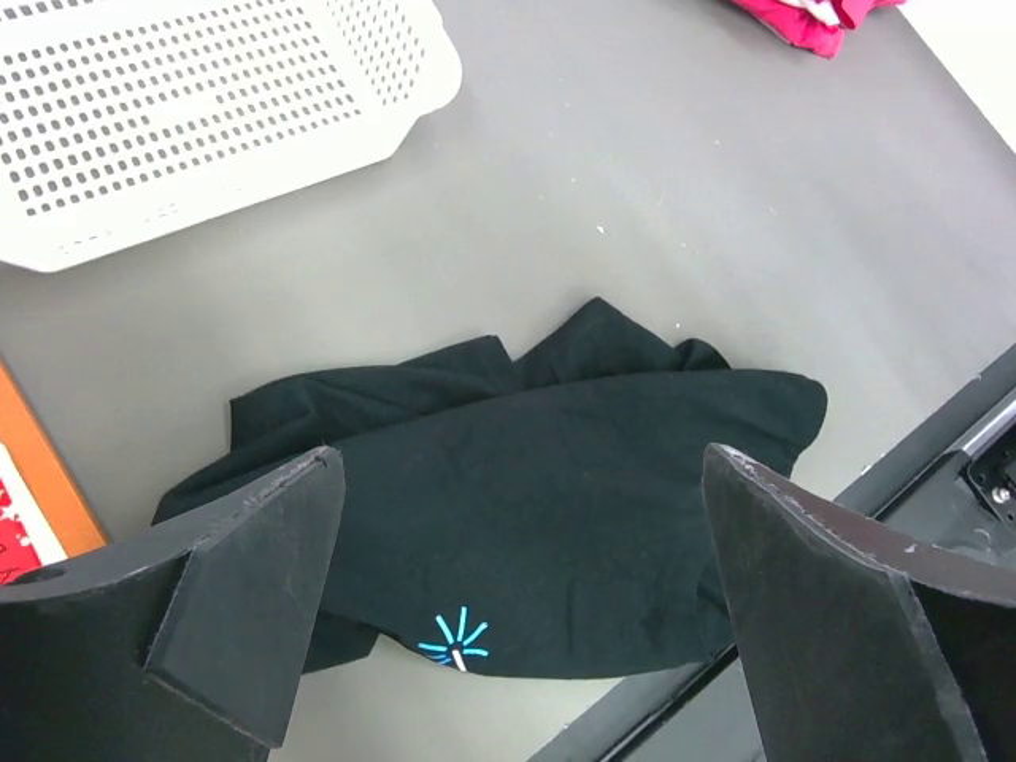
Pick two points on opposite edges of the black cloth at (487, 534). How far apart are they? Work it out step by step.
True size ≈ 23.4 cm
Endpoints: (483, 672), (494, 338)
Apparent size = √((494 - 483)² + (672 - 338)²) = 334 px
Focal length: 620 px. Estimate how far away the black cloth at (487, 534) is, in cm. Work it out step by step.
Distance from the camera = focal length · true size / apparent size = 620 · 23.4 / 334 = 43.4 cm
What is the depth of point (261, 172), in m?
0.40
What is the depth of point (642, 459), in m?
0.45
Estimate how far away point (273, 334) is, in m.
0.45
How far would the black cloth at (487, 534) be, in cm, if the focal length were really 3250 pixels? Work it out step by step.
Distance from the camera = focal length · true size / apparent size = 3250 · 23.4 / 334 = 227.7 cm
